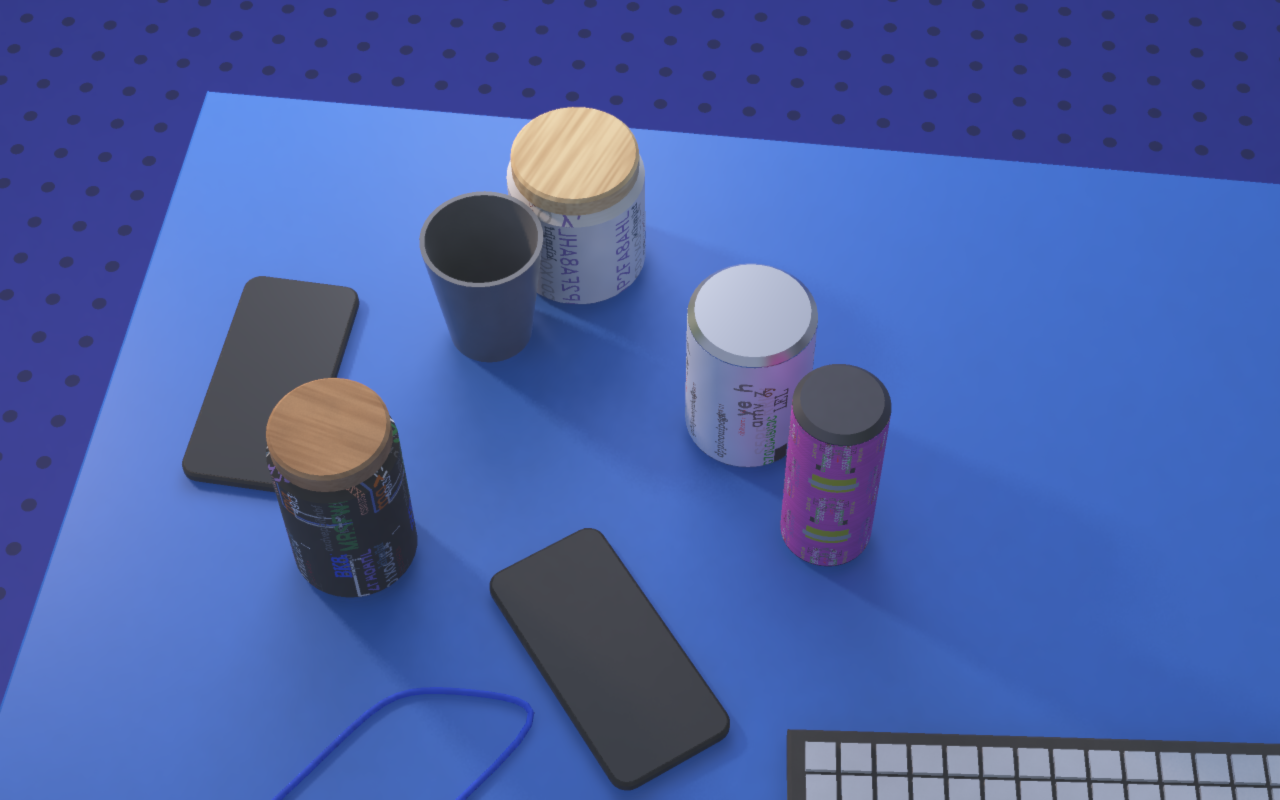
range to the point at (392, 390) = 1.24 metres
viewer distance to the phone at (263, 369) = 1.24 metres
spatial distance the can at (834, 463) to the jar at (341, 487) = 0.26 metres
the can at (834, 463) depth estimate = 1.08 metres
camera-to-jar at (341, 487) distance = 1.07 metres
range to the point at (874, 424) = 1.07 metres
